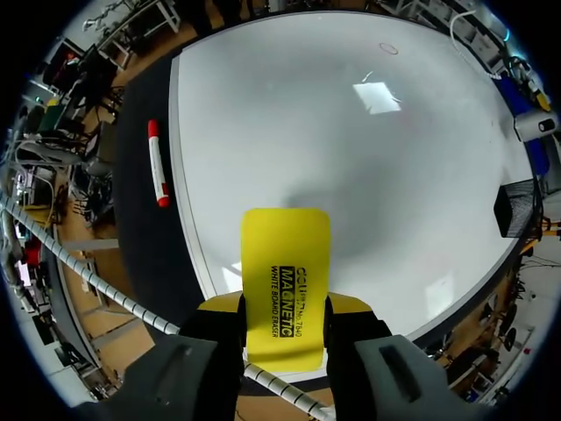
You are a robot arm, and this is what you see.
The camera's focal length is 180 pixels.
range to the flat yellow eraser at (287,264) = 0.090 m
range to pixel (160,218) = 0.195 m
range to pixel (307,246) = 0.091 m
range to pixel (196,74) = 0.203 m
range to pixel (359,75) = 0.181 m
